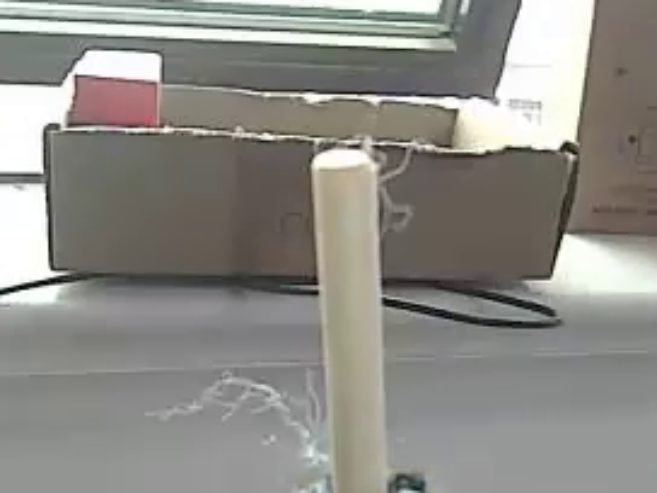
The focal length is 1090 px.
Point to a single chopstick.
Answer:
[349,325]

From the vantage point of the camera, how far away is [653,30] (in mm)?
463

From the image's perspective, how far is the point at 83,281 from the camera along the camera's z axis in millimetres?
399

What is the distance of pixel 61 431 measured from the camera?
0.42 metres

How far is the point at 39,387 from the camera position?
16.48 inches

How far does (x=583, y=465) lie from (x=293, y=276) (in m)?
0.17

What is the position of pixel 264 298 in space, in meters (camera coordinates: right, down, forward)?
(-0.024, 0.020, 0.410)

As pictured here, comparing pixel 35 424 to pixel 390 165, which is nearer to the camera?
pixel 390 165

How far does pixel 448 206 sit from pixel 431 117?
0.491ft

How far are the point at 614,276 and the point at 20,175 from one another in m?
0.28

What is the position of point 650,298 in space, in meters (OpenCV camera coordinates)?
(0.134, 0.021, 0.447)

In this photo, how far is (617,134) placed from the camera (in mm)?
477

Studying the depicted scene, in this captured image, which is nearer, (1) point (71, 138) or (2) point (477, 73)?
(1) point (71, 138)

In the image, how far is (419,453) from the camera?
462mm

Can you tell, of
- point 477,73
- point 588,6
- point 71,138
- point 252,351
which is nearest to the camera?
point 71,138

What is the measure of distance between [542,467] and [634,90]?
0.17m

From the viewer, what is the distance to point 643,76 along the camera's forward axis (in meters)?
0.47

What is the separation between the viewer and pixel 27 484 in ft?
1.40
